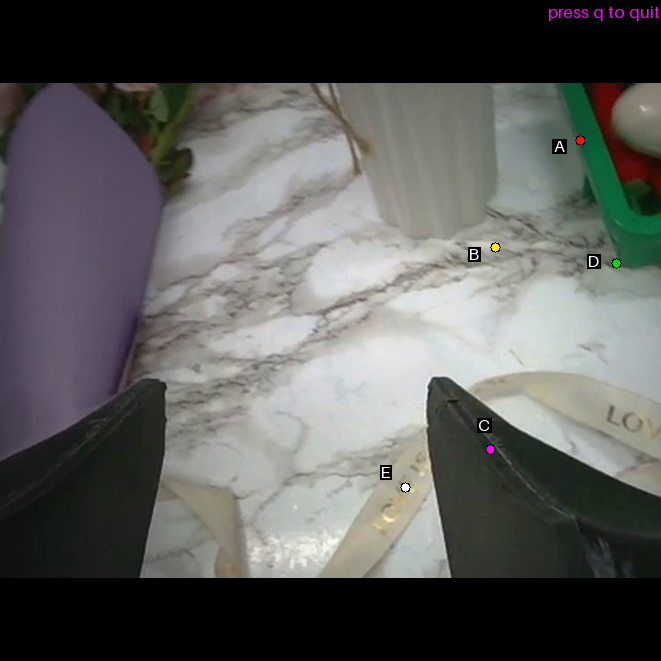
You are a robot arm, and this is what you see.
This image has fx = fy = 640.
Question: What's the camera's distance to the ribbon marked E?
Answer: 35.8 cm.

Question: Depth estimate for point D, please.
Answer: 38.1 cm.

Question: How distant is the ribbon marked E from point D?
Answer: 18.1 cm.

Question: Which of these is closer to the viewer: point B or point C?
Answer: Point C.

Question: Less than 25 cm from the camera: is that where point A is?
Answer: Nope.

